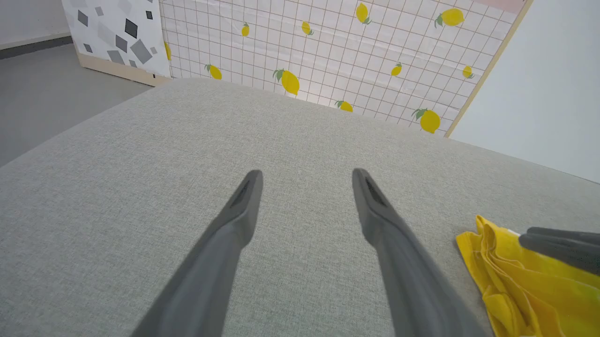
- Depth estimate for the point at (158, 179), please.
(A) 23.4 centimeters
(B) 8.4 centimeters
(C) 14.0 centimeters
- A
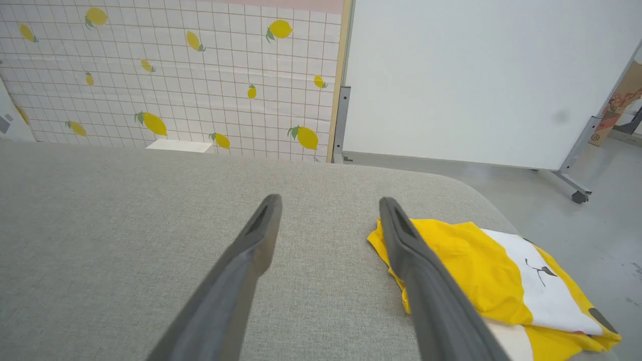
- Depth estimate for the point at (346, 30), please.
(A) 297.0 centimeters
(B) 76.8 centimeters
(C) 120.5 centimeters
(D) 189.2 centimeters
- B
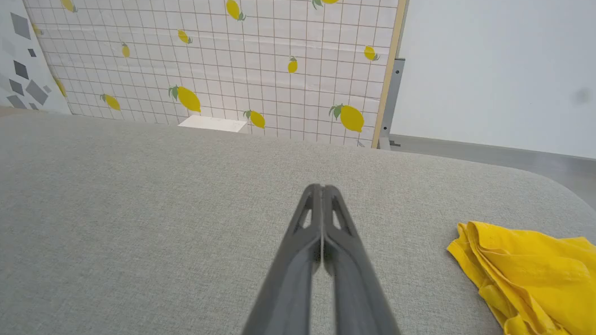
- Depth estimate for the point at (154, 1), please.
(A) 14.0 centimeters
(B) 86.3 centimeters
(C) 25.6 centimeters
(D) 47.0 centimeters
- B
